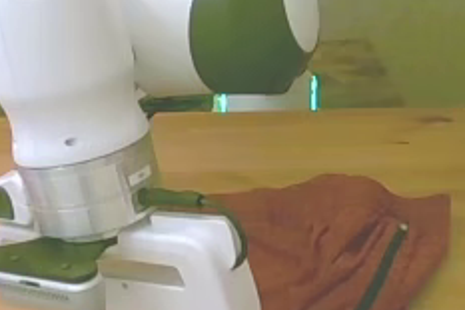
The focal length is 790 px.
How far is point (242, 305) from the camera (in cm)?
47.0
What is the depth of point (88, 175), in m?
0.461
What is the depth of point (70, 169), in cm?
45.9
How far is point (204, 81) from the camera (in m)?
0.495
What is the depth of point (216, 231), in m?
0.454
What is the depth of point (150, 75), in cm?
50.8
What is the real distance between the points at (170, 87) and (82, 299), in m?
0.154
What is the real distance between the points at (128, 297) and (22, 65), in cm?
16.2
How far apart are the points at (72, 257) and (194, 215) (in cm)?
10.6
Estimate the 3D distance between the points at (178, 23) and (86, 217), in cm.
12.9
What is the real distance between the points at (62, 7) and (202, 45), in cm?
9.1
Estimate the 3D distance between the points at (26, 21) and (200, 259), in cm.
16.4
